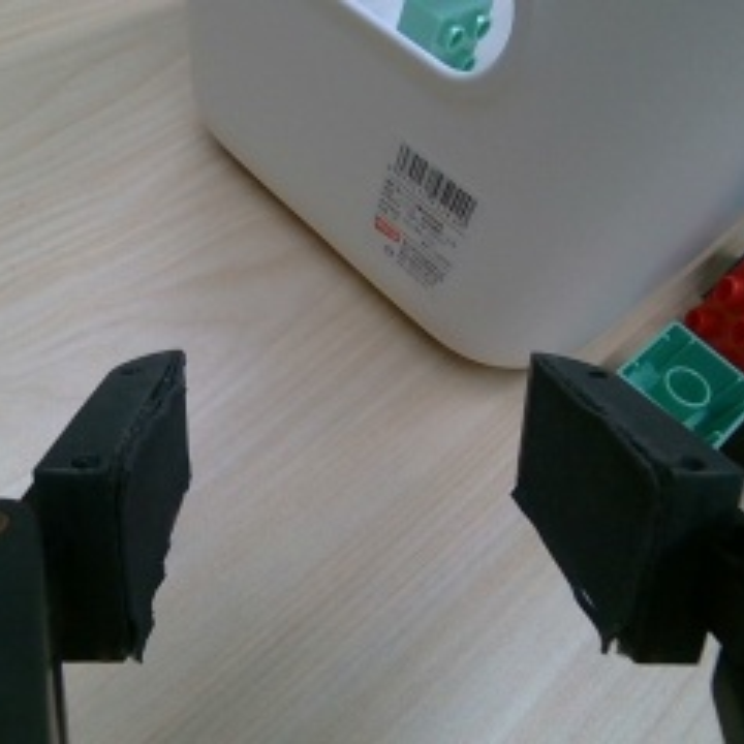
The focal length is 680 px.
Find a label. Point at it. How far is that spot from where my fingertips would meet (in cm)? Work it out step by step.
Where the fingertips would meet: at (357, 416), depth ≈ 11.4 cm
Label: at (426, 206), depth ≈ 16.7 cm
Forward = object depth − fingertip depth = 16.7 − 11.4 = 5.3 cm
Right of the fingertips ≈ 2.2 cm
Down from the fingertips ≈ -4.9 cm
Distance = √(forward² + right² + down²) = √(5.3² + 2.2² + (-4.9)²) = 7.5 cm
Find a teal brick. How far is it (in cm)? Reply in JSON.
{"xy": [686, 379], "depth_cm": 19.0}
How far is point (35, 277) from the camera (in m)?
0.208
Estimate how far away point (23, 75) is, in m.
0.258
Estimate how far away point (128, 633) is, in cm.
8.2
